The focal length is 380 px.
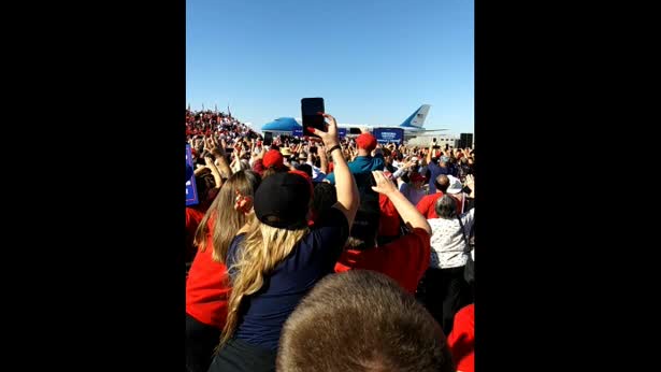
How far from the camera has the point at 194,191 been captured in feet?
11.5

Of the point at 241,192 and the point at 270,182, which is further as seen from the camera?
the point at 241,192

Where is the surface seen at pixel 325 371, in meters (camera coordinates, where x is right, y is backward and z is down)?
(-0.01, -0.77, 0.37)

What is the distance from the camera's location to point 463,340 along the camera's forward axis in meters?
1.48

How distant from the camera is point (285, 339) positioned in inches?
35.1

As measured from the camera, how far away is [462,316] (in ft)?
5.27

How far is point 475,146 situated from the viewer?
948 millimetres

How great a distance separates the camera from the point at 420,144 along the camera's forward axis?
5358 centimetres

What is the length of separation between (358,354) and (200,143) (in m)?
9.12

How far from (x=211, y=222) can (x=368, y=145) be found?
2.21 m

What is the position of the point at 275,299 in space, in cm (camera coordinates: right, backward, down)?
(-24, -164, 49)

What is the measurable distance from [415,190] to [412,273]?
4393 millimetres

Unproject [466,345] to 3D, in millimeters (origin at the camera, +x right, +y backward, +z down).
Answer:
(518, -1447, 605)

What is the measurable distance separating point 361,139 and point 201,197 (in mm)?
1910

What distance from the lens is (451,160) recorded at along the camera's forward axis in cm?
1382

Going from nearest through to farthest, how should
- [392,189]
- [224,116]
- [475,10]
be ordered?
1. [475,10]
2. [392,189]
3. [224,116]

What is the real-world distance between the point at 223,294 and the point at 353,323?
1.53 meters

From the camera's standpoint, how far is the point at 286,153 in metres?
8.80

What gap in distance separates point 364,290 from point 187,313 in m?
1.65

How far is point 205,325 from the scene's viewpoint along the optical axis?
2200 mm

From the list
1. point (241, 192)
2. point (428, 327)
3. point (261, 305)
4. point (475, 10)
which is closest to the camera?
point (428, 327)

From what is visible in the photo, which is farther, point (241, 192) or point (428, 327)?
point (241, 192)

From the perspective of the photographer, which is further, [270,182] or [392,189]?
[392,189]
